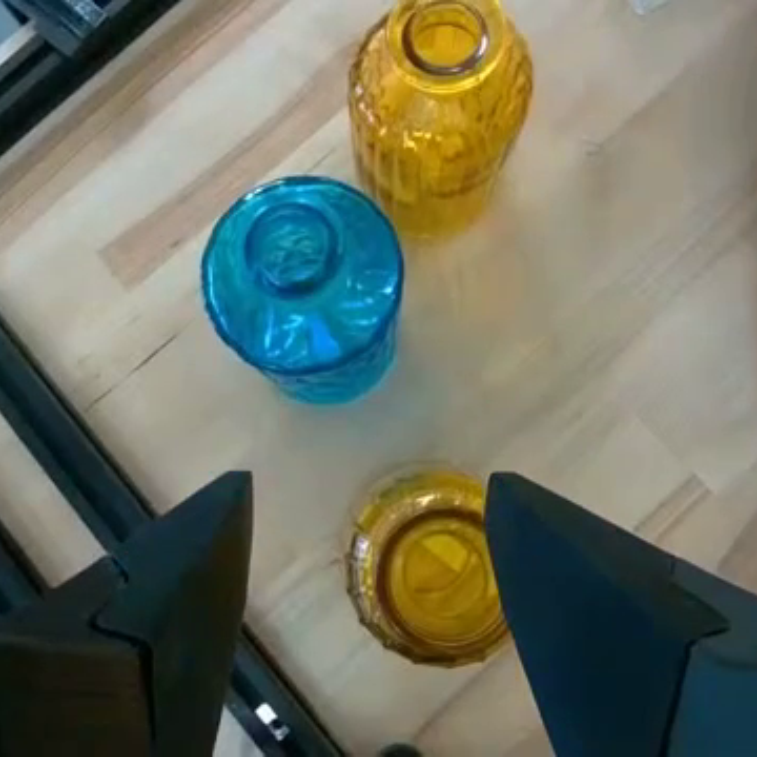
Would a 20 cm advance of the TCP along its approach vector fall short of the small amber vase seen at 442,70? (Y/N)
N
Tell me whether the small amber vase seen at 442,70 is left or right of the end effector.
right
